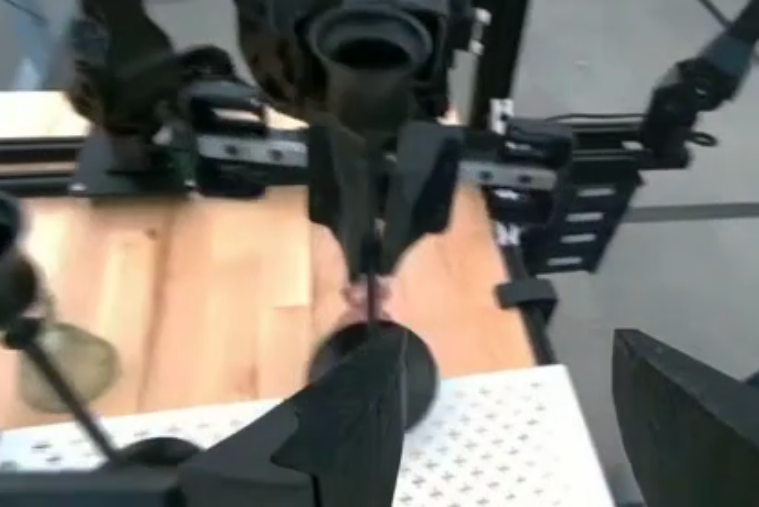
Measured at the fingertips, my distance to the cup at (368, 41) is 0.11 m.
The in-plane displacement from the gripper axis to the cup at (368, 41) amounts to 0.04 m left and 0.06 m up.
